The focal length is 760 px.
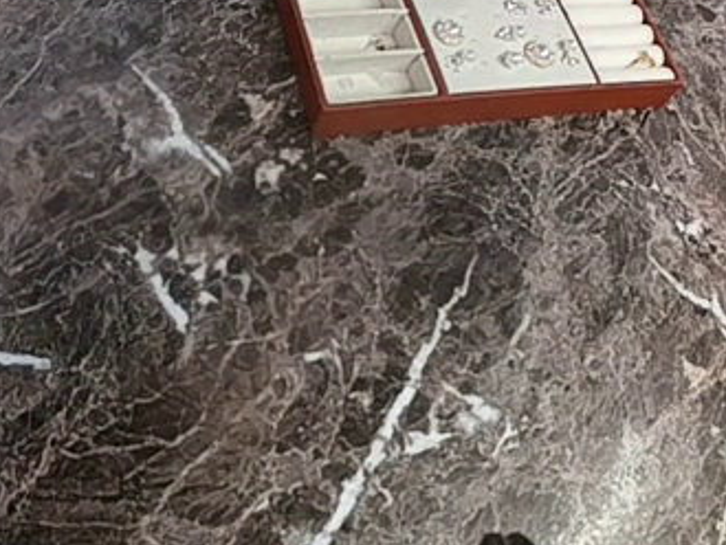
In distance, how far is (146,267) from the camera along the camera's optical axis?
0.295 meters

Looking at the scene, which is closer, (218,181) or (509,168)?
(218,181)

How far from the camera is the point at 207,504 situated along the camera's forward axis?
0.267 metres

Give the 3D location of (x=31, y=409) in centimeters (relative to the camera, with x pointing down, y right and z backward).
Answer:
(5.4, -12.2, -26.2)

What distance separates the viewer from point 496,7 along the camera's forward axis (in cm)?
36.8

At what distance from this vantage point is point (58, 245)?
287mm

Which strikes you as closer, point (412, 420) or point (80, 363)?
point (80, 363)

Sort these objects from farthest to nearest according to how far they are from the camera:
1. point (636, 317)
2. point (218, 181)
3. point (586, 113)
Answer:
point (586, 113), point (636, 317), point (218, 181)

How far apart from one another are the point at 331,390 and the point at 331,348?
17 millimetres

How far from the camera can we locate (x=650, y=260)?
36.1 centimetres

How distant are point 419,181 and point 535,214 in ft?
0.195

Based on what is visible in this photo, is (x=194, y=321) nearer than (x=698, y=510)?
Yes

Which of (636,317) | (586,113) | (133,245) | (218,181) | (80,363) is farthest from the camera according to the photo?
(586,113)

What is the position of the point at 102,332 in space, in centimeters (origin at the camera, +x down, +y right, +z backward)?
(2.5, -10.0, -28.0)

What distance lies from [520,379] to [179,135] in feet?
0.598

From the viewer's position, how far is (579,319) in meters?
0.338

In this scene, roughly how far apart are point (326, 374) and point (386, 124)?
120 mm

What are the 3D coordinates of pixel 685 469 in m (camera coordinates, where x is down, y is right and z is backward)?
(0.093, 0.150, -0.324)

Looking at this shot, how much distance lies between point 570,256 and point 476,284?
0.176 ft

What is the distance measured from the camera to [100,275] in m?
0.288

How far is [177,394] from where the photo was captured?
279 millimetres

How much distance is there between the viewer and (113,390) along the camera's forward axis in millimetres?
273

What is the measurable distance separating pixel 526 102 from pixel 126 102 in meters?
0.191
